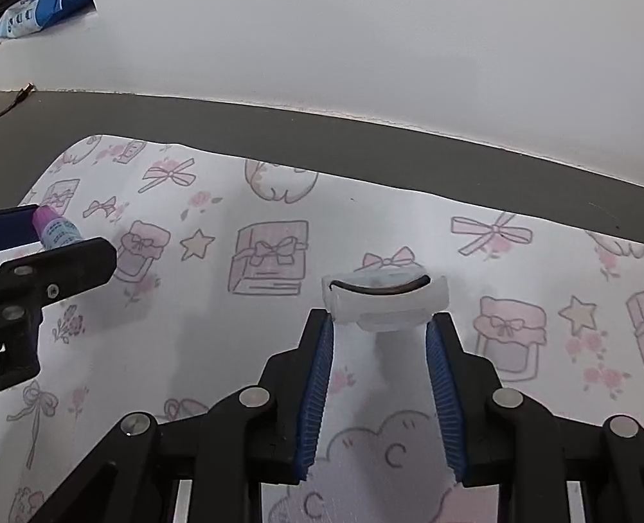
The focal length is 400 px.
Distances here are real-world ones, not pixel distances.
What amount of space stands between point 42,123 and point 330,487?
420mm

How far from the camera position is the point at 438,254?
0.177 metres

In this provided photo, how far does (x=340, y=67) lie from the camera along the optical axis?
21.0cm

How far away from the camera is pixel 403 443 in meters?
0.135

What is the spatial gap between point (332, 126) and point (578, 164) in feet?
0.505

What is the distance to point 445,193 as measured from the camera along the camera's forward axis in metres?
0.196

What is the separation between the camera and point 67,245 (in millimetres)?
127

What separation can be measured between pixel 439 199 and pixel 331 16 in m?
0.115

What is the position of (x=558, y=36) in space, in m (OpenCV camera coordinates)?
(0.108, -0.104, 0.138)

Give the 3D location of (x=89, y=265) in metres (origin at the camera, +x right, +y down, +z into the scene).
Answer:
(-0.090, 0.003, 0.134)

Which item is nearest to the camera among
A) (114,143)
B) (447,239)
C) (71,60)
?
(447,239)

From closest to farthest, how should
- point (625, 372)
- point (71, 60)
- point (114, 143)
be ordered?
point (625, 372)
point (114, 143)
point (71, 60)

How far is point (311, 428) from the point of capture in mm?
81

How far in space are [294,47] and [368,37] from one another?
4.9 centimetres

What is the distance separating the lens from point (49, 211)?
0.157 m

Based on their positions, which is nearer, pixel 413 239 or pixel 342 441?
pixel 342 441

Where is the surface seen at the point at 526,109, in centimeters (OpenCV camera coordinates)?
(10.8, -8.1, 18.1)

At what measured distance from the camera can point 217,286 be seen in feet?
0.608

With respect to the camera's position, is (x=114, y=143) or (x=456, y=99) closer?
(x=456, y=99)

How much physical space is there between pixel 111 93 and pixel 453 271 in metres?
0.347

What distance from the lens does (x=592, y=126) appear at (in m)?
0.168

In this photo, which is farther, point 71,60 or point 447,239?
point 71,60

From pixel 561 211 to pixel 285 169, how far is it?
6.09 inches
